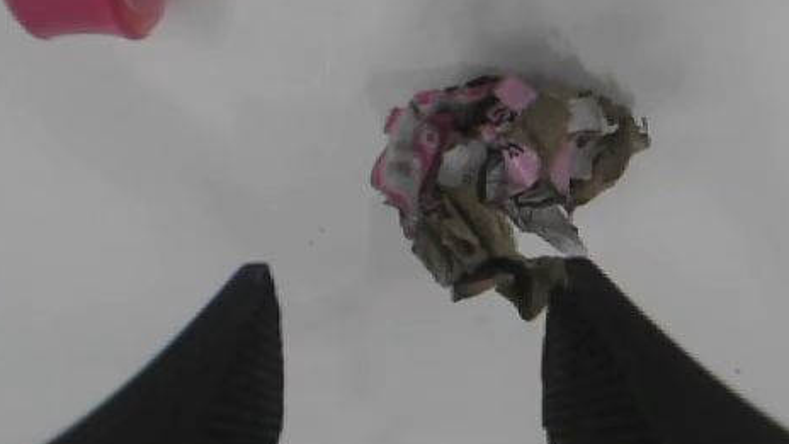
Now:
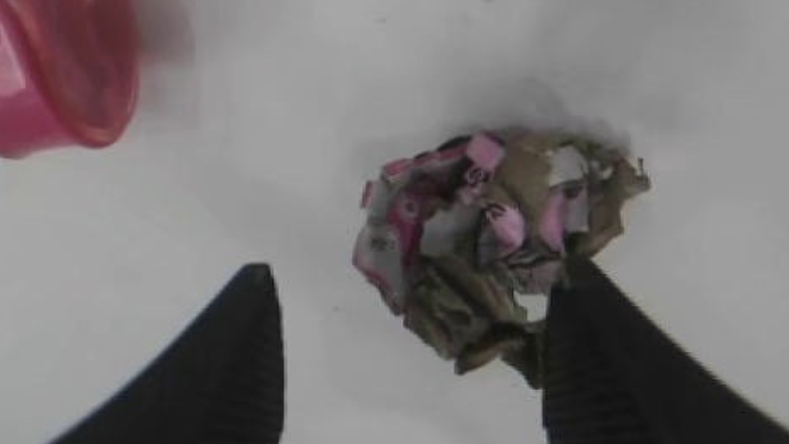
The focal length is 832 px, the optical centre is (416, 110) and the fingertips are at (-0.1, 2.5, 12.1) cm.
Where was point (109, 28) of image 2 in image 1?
out of view
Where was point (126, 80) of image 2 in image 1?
out of view
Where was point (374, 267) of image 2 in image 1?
[399, 190]
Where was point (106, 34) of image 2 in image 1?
out of view
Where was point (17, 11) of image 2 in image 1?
out of view
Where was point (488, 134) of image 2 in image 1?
[521, 77]
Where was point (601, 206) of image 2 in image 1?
[605, 157]
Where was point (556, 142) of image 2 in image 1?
[575, 92]
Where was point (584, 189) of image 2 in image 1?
[592, 140]
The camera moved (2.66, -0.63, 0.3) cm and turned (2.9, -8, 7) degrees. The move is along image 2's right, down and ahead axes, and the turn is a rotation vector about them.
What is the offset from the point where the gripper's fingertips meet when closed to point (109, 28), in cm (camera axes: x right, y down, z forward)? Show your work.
Same point in image 1: out of view, so can't triangulate
Depth ≈ 14.8 cm
Right of the camera = (x - centre x) * depth / focal length = (109 - 416) * 14.8 / 832 = -5.5 cm
Down from the camera = (y - centre y) * depth / focal length = (28 - 110) * 14.8 / 832 = -1.5 cm
Offset = (right, down, depth) - fingertips = (-5.5, -1.5, 14.8) - (-0.1, 2.5, 12.1) = (-5.4, -4.0, 2.7) cm
If I closed now, would that point be between the fingertips? no
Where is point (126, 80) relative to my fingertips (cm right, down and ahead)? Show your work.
Same point in image 1: out of view, so can't triangulate
Depth ≈ 15.2 cm
Right of the camera = (x - centre x) * depth / focal length = (126 - 416) * 15.2 / 832 = -5.3 cm
Down from the camera = (y - centre y) * depth / focal length = (80 - 110) * 15.2 / 832 = -0.5 cm
Offset = (right, down, depth) - fingertips = (-5.3, -0.5, 15.2) - (-0.1, 2.5, 12.1) = (-5.2, -3.0, 3.1) cm
If I closed now, would that point be between the fingertips? no
